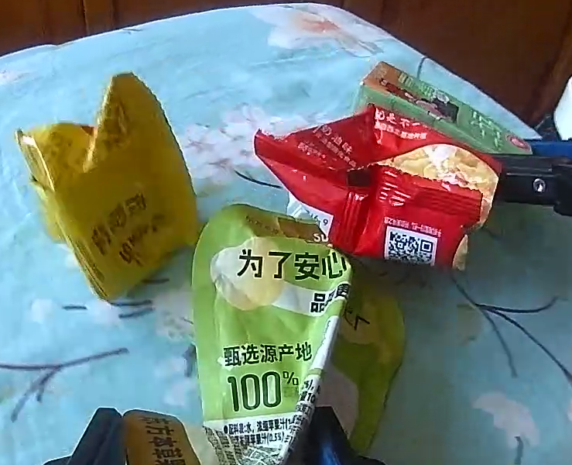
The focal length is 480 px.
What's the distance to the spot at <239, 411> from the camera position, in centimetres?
10.2cm.

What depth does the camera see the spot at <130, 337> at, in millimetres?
146mm.

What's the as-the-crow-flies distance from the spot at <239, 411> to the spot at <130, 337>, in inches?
2.4in.

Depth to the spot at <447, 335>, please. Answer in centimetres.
16.6cm.

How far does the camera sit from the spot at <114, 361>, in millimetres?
139mm.

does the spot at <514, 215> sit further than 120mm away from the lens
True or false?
True.

